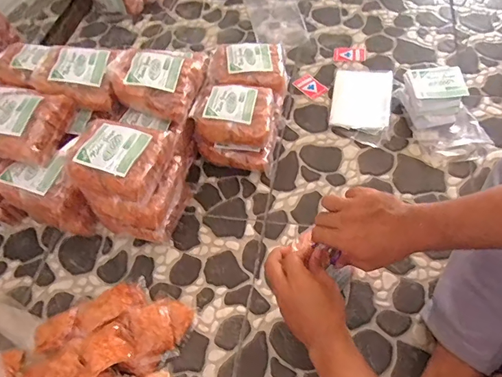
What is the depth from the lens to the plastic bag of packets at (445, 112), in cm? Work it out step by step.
Opposite edges: (421, 68), (461, 156)
True size across the view ~ 21.1 cm
Size in pixels = sqrt((461 - 421)**2 + (156 - 68)**2) = 97 px
Focal length ~ 400 px
Depth = focal length * true size / size in pixels = 400 * 21.1 / 97 = 87.0 cm
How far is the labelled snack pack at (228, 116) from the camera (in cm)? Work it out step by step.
Opposite edges: (192, 116), (274, 116)
True size across the view ~ 16.5 cm
Size in pixels = 274 - 192 = 82 px
Depth = focal length * true size / size in pixels = 400 * 16.5 / 82 = 80.5 cm
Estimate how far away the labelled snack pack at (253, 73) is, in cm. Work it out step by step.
Opposite edges: (210, 58), (288, 77)
True size across the view ~ 17.5 cm
Size in pixels = sqrt((288 - 210)**2 + (77 - 58)**2) = 80 px
Depth = focal length * true size / size in pixels = 400 * 17.5 / 80 = 87.5 cm
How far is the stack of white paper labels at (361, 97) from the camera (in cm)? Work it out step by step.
Opposite edges: (331, 100), (391, 100)
True size across the view ~ 14.1 cm
Size in pixels = 391 - 331 = 60 px
Depth = focal length * true size / size in pixels = 400 * 14.1 / 60 = 94.0 cm
